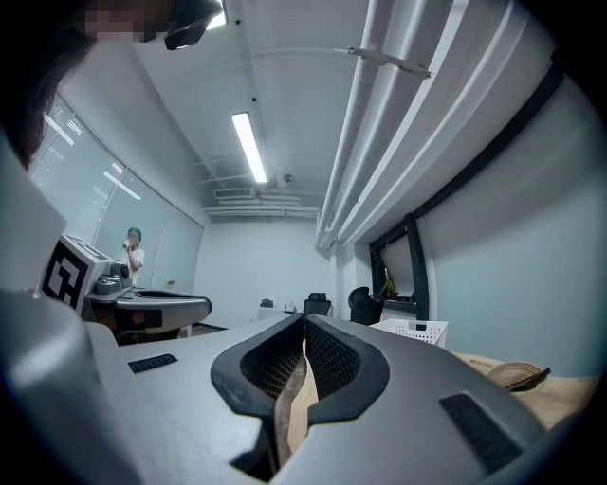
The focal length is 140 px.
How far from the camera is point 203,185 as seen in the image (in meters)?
2.844

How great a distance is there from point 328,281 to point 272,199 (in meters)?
2.223

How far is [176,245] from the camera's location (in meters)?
2.214

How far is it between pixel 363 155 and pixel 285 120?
162.2 centimetres

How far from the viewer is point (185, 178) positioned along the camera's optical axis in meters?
2.246

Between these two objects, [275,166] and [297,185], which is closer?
[275,166]

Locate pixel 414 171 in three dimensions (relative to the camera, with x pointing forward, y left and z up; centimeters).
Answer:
(81.2, -79.1, 53.0)

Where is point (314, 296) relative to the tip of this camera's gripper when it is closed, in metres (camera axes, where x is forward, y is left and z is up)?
(2.516, -0.182, -0.915)

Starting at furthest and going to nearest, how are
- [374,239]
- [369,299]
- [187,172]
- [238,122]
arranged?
1. [187,172]
2. [374,239]
3. [238,122]
4. [369,299]

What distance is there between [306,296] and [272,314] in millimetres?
866

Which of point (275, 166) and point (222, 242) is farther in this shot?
point (222, 242)

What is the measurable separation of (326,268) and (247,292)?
1809mm

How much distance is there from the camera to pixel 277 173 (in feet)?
9.151

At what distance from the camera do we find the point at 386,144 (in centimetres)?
76.6

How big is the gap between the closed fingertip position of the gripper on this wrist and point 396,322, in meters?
0.665

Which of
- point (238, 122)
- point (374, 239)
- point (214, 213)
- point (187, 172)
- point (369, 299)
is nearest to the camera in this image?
point (369, 299)

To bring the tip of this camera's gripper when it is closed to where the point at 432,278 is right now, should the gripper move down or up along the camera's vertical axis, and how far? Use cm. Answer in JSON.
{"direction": "down", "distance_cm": 24.5}

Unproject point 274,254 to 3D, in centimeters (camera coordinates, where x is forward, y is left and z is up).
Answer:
(315.8, 68.8, -20.6)

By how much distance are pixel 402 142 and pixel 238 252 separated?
3.340 meters

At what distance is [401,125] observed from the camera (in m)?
0.664

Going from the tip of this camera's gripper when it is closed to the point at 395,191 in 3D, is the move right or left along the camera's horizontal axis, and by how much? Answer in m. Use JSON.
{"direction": "right", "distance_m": 0.798}

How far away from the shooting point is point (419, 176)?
768mm

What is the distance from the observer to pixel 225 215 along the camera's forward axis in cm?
338.7

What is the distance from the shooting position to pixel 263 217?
3.457 metres

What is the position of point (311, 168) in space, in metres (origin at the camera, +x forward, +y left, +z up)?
(2.599, -0.125, 1.518)

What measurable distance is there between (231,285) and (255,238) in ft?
3.931

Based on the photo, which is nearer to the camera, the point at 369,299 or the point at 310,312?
the point at 369,299
